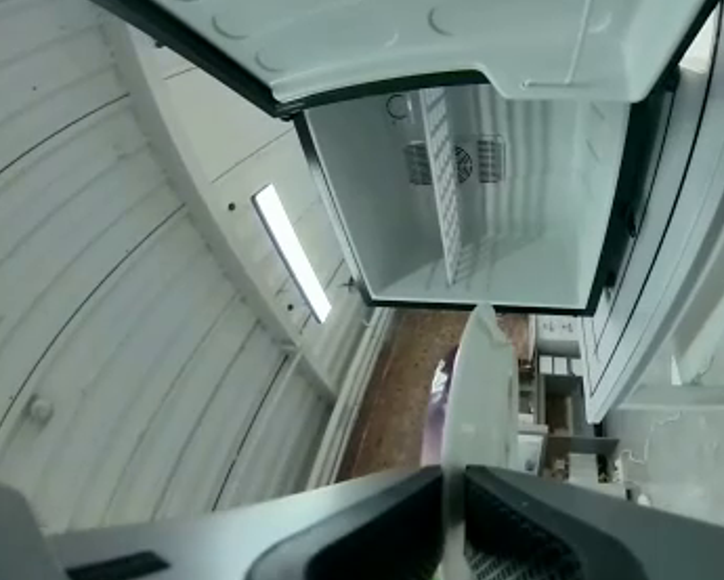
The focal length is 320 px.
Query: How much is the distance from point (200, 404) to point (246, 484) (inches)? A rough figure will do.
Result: 33 in or so.
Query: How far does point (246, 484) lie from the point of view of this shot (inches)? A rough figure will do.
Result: 95 in, roughly.
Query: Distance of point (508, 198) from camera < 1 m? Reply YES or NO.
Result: YES.
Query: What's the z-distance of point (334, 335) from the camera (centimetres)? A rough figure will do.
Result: Somewhere near 374 cm.
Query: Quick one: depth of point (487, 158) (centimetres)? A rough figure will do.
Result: About 58 cm from the camera.
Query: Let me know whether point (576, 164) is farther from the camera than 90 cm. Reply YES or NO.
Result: NO.
